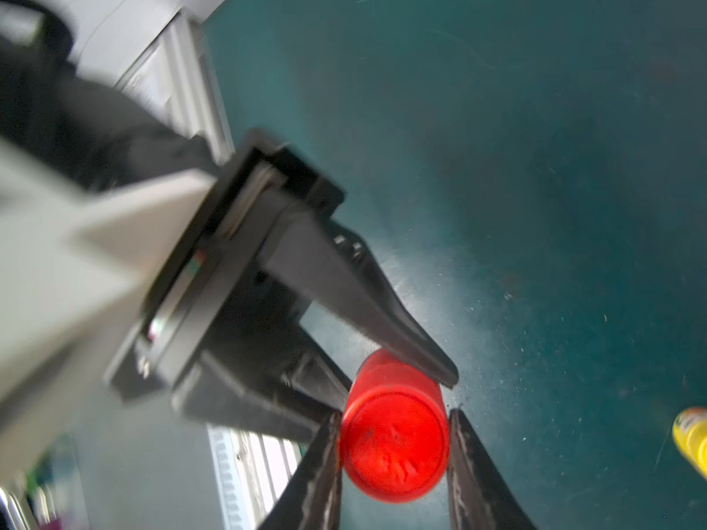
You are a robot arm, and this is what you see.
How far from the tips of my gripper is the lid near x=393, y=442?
0.3 in.
